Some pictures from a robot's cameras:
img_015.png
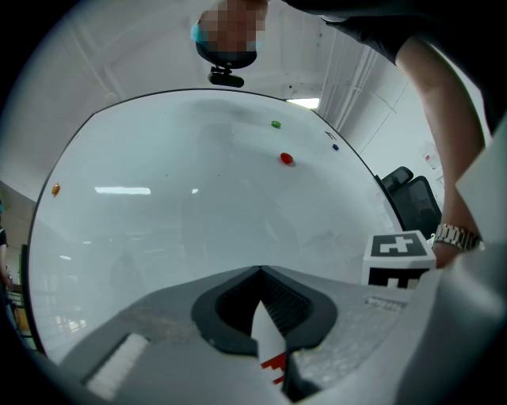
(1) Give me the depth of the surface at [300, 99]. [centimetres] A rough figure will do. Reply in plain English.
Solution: The depth is 147 cm.
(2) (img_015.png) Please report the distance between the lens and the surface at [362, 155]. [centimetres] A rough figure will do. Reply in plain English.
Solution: The depth is 223 cm.
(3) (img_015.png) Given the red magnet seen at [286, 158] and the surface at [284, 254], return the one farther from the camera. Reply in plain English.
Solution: The red magnet seen at [286, 158] is more distant.
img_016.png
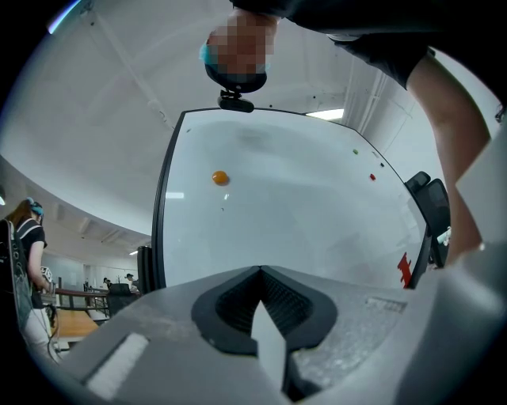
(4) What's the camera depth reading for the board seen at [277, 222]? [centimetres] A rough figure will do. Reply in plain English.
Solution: Roughly 21 cm.
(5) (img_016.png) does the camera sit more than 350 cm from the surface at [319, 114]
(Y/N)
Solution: N
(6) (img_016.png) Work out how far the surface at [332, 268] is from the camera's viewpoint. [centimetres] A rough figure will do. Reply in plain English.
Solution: Depth: 18 cm.
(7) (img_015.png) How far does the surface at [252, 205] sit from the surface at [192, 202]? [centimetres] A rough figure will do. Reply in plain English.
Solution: ~9 cm
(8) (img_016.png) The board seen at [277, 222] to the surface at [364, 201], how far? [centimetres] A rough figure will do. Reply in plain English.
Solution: I get 30 cm.
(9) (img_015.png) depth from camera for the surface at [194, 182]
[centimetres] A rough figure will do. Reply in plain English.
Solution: Looks like 17 cm.
